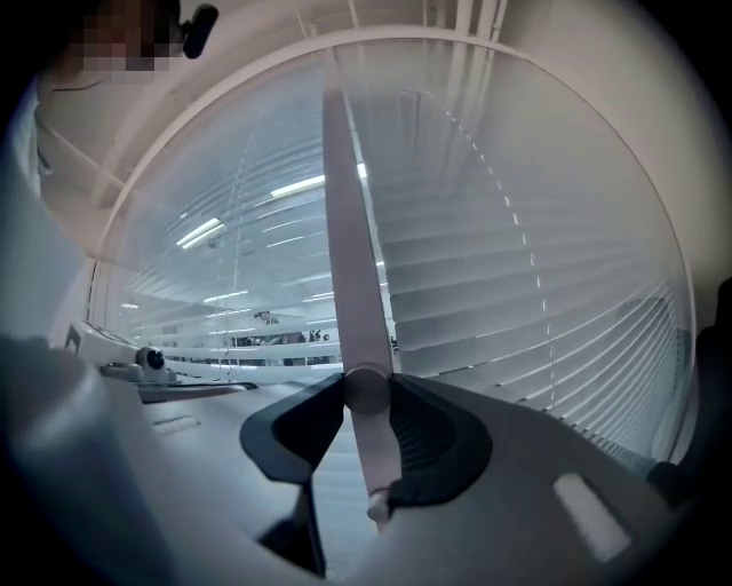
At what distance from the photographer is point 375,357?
108 millimetres

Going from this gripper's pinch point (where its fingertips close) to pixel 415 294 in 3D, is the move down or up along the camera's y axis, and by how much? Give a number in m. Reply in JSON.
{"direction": "up", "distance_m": 0.048}

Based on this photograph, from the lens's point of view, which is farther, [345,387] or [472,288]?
[472,288]

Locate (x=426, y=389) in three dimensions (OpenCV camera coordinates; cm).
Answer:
(2.9, 4.9, 7.4)

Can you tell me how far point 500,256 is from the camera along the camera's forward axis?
5.40 inches

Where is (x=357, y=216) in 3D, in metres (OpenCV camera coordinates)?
(-0.007, -0.054, 0.123)

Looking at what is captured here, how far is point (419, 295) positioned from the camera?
14.3cm

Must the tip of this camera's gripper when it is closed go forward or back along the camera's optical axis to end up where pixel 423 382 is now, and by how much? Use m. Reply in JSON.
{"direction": "back", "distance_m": 0.024}

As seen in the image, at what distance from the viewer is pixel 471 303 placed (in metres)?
0.14

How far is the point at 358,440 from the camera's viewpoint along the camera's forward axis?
9.7 centimetres

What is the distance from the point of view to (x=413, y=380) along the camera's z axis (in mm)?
87

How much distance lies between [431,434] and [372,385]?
4.6 cm

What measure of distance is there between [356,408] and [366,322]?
57 millimetres

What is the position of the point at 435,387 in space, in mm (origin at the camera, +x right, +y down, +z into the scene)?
(34, 49, 75)

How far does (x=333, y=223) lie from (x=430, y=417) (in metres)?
0.13

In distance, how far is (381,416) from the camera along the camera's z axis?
9.8 cm

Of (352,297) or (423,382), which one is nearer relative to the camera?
(423,382)

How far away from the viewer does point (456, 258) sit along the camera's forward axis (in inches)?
5.66

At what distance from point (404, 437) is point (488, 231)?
0.596 feet

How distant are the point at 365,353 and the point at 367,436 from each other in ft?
0.20

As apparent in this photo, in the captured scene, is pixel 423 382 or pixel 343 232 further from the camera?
pixel 343 232

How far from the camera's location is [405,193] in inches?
6.23

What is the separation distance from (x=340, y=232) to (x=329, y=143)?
0.341ft

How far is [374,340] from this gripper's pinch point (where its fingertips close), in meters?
0.02

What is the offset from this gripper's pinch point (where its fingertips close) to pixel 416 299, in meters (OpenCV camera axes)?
(0.049, -0.044, 0.037)
